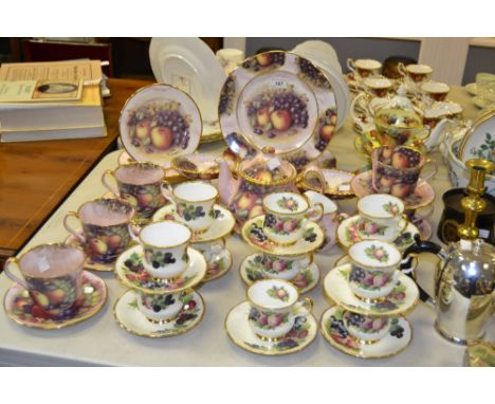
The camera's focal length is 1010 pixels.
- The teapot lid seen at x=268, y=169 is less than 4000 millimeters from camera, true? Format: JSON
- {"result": true}
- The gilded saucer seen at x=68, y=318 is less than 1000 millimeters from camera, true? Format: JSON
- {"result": false}
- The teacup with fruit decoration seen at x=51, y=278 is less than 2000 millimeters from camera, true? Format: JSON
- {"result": true}
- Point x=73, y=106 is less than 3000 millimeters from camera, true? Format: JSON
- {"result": true}
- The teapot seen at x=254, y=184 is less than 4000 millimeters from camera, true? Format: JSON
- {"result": true}
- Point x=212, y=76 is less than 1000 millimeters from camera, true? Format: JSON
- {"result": false}
